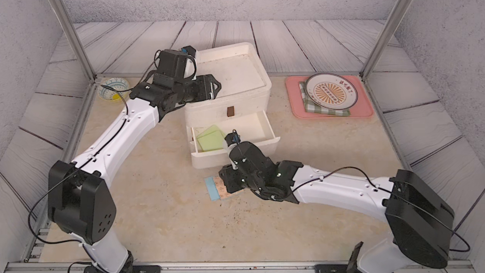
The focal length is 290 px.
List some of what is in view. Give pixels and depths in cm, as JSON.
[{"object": "pink tray", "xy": [363, 107], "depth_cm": 111.2}, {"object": "orange patterned plate", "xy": [333, 91], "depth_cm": 116.0}, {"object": "green checkered cloth", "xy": [310, 106], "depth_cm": 110.4}]
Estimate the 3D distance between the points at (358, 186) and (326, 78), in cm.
75.5
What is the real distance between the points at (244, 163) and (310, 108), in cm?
56.4
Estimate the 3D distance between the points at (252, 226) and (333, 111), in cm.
51.9
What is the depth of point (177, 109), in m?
0.75
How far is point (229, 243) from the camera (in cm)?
81.2
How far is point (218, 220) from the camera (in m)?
0.85
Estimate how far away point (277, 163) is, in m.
0.68
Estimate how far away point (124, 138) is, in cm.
51.4
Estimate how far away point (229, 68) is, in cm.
93.5
